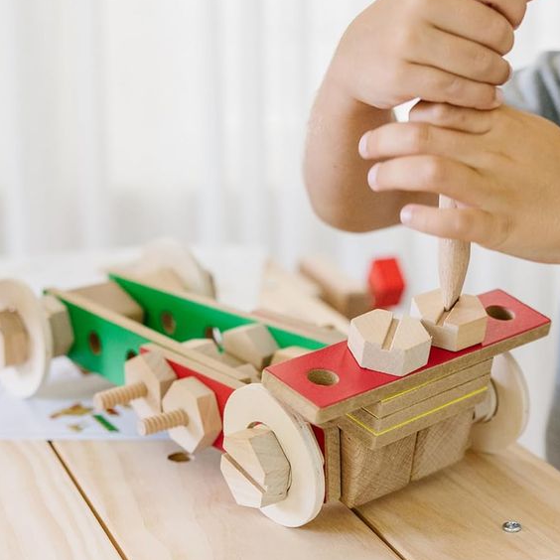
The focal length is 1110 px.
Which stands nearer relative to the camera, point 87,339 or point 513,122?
point 513,122

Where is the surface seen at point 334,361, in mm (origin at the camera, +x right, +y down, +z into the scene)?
(27, 40, 540)

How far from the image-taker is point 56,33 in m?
1.59

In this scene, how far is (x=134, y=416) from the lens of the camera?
2.28 feet

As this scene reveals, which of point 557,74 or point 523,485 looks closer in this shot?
point 523,485

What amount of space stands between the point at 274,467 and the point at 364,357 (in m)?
0.07

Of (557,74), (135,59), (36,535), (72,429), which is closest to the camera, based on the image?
(36,535)

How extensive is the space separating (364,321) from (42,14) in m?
1.17

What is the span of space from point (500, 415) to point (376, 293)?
546 millimetres

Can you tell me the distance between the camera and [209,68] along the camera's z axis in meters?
1.63

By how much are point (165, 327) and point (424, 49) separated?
307 mm

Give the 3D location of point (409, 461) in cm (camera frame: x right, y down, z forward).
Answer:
(7, 9, 57)

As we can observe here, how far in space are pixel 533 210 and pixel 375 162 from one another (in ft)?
0.86

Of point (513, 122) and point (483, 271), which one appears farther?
point (483, 271)

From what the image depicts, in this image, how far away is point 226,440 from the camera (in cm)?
54

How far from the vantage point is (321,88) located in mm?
757

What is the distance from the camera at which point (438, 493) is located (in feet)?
1.92

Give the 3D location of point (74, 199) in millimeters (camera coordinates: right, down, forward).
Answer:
(-306, -121, 1676)

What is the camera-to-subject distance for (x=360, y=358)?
53cm

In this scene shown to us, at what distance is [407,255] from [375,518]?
1.28 m

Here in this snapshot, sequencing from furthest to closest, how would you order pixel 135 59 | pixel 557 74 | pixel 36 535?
pixel 135 59
pixel 557 74
pixel 36 535

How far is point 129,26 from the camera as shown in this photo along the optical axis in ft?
5.35

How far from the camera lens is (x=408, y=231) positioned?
175 centimetres
